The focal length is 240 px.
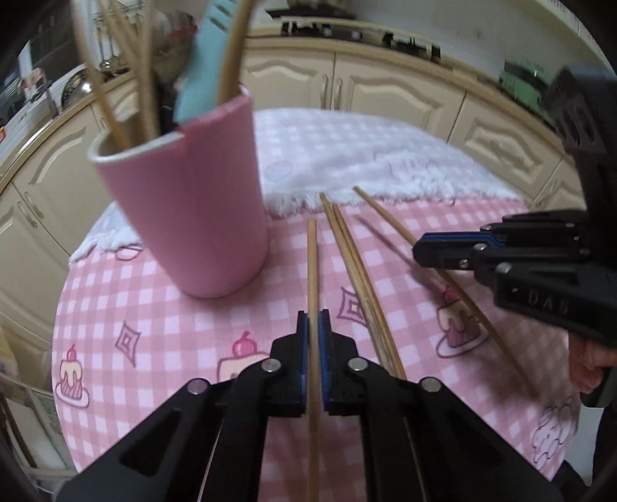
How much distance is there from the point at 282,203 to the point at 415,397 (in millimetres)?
161

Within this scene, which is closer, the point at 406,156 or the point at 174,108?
the point at 174,108

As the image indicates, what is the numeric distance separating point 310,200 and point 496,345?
190 mm

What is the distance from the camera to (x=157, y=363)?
11.6 cm

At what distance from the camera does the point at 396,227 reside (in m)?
0.17

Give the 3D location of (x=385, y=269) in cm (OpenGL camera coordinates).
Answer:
(5.3, -0.8, -16.2)

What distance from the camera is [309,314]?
131 millimetres

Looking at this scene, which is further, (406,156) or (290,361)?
(406,156)

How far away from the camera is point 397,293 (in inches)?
6.00

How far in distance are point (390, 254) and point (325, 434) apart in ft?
0.42

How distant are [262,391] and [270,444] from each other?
65 millimetres

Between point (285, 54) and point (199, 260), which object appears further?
point (285, 54)

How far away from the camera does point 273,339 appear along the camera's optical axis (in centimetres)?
13.3

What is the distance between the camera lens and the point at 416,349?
132mm

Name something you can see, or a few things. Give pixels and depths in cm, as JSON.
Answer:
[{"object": "white fringed towel", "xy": [366, 162], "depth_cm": 22.7}, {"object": "pink holder", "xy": [193, 216], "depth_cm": 8.7}, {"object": "pale blue utensil", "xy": [204, 70], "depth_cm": 8.4}, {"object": "pink checked tablecloth", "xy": [154, 309], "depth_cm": 13.6}]

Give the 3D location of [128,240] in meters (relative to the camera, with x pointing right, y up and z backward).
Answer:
(-0.159, 0.016, -0.163)

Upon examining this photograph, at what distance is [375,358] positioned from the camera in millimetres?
129

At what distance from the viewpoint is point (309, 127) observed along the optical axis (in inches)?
10.41
